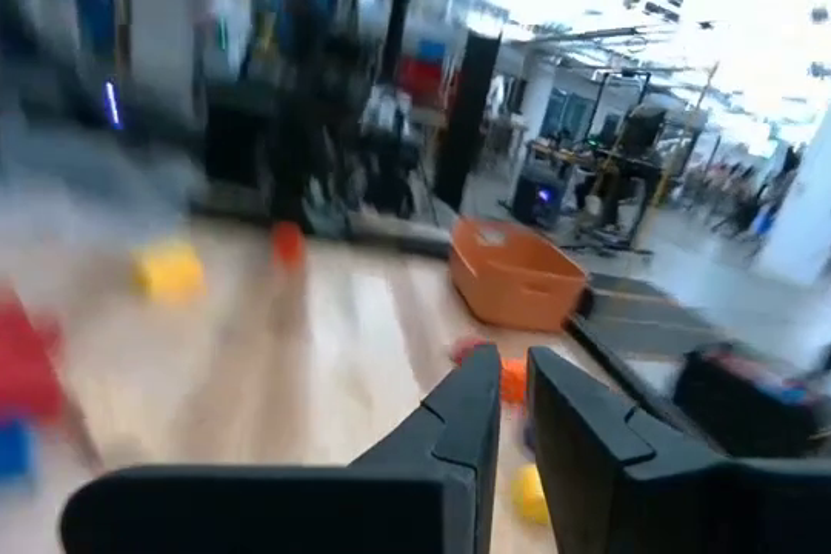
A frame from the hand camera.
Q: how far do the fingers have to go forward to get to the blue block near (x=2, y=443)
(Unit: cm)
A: 11.0 cm
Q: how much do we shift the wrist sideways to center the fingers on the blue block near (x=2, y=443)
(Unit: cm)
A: 24.7 cm left
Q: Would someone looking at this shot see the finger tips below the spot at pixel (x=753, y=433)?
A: no
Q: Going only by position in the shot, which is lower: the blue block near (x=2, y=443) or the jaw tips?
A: the blue block near (x=2, y=443)
